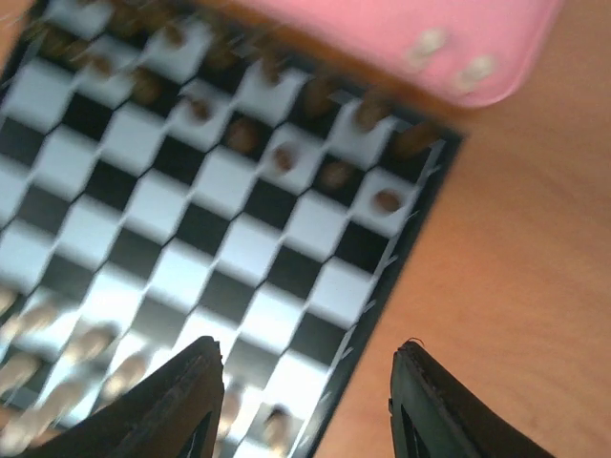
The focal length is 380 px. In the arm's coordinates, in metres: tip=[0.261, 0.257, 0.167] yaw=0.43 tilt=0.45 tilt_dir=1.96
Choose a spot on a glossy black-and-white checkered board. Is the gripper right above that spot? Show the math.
Glossy black-and-white checkered board: pixel (168, 236)
Going straight down, the gripper lands at: (306, 282)
Error right in the image ≈ -0.085 m
Error up in the image ≈ 0.028 m
Image right, in the arm's axes = (cos(yaw), sin(yaw)) = (cos(0.43), sin(0.43)) = (0.909, 0.417)
Image up, in the arm's axes = (-sin(yaw), cos(yaw)) = (-0.417, 0.909)
Move = error right × image right + error up × image up = -0.085 × (0.909, 0.417) + 0.028 × (-0.417, 0.909) = (-0.089, -0.010) m
Target = tip + move = (0.261, 0.257) + (-0.089, -0.010) = (0.172, 0.247) m
Distance to move = √((-0.089)² + (-0.010)²) = 0.090 m
Lined up (within 0.02 m)? 0.090 ≥ 0.02, so no
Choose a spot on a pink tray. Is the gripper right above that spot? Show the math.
Pink tray: pixel (376, 31)
Going straight down, the gripper lands at: (306, 282)
Error right in the image ≈ 0.045 m
Error up in the image ≈ 0.165 m
Image right, in the arm's axes = (cos(yaw), sin(yaw)) = (cos(0.43), sin(0.43)) = (0.909, 0.417)
Image up, in the arm's axes = (-sin(yaw), cos(yaw)) = (-0.417, 0.909)
Move = error right × image right + error up × image up = 0.045 × (0.909, 0.417) + 0.165 × (-0.417, 0.909) = (-0.028, 0.169) m
Target = tip + move = (0.261, 0.257) + (-0.028, 0.169) = (0.233, 0.426) m
Distance to move = √((-0.028)² + 0.169²) = 0.171 m
Lined up (within 0.02 m)? 0.171 ≥ 0.02, so no
